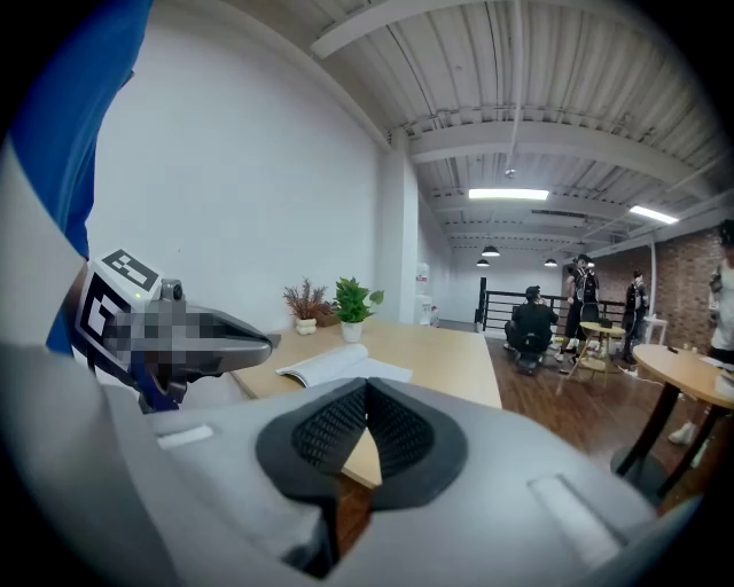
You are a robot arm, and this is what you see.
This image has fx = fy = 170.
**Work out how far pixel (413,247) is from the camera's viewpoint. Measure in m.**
about 2.03 m

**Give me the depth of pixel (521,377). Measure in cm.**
about 159 cm

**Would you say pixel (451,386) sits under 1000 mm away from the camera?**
yep

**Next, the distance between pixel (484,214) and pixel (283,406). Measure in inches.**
about 216 in

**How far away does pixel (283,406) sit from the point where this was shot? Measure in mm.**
about 65 mm

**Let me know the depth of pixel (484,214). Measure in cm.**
about 399 cm

